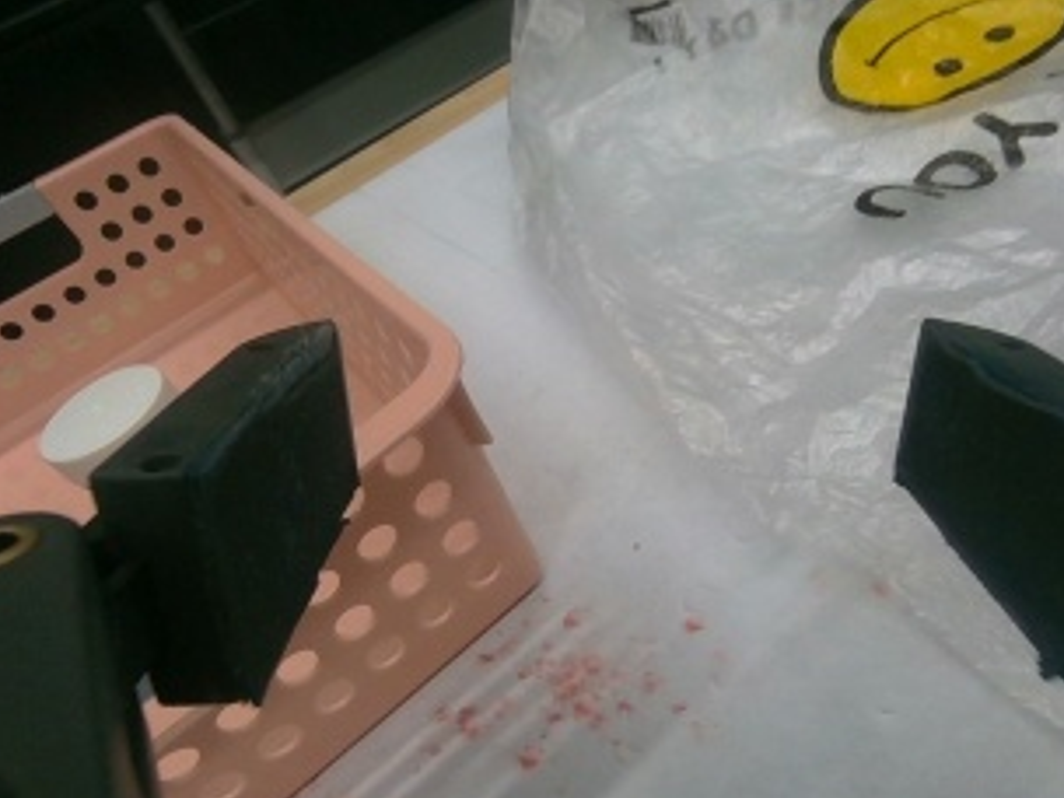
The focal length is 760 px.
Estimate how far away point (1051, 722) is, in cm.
15.2
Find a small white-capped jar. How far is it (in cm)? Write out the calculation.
Position in the image: (106, 418)
Endpoints: (53, 461), (152, 368)
Apparent size = √((152 - 53)² + (461 - 368)²) = 136 px
True size ≈ 3.8 cm
Depth = focal length · true size / apparent size = 760 · 3.8 / 136 = 21.2 cm
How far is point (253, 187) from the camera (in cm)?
24.8
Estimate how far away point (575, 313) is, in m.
0.29
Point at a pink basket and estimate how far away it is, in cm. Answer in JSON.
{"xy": [432, 372], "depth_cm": 14.8}
